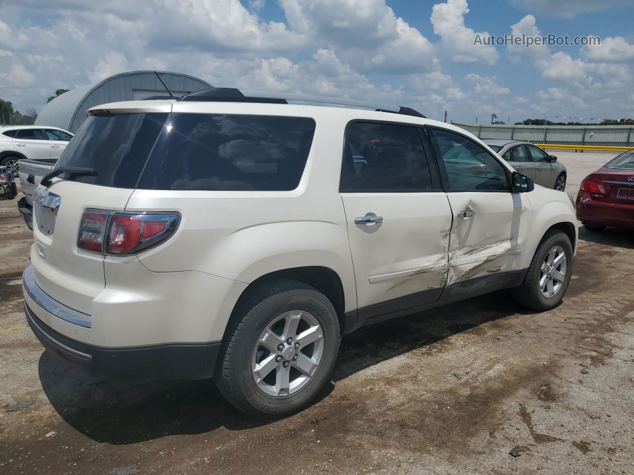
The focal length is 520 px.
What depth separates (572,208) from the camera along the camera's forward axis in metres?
5.15

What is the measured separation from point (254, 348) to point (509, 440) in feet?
5.01

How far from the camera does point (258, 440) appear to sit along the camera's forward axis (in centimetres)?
293

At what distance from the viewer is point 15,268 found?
6.38 m

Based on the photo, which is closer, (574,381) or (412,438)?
(412,438)

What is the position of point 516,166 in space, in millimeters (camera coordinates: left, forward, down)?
(-4601, 11930, -1629)

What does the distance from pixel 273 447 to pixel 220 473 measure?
341 millimetres

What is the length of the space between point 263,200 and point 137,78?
23737 mm

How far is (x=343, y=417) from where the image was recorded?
3.15 meters

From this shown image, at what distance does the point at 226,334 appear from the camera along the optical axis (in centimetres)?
282

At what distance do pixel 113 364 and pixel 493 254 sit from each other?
303 cm

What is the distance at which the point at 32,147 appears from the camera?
15562 mm

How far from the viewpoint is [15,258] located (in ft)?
22.9

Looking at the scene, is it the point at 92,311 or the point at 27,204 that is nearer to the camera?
the point at 92,311

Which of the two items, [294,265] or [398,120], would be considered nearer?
[294,265]

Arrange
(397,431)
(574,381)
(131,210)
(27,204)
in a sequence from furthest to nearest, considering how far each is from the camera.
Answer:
(27,204), (574,381), (397,431), (131,210)

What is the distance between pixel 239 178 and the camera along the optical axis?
112 inches

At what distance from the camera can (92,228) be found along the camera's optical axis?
261 centimetres

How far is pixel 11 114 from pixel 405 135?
218 feet

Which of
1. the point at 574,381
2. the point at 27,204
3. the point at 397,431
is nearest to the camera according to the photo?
the point at 397,431

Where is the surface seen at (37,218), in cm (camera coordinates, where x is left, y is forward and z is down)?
(173, 321, -12)

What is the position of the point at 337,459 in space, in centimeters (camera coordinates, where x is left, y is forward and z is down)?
(-11, 274, 118)

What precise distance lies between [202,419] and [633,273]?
5.78 meters
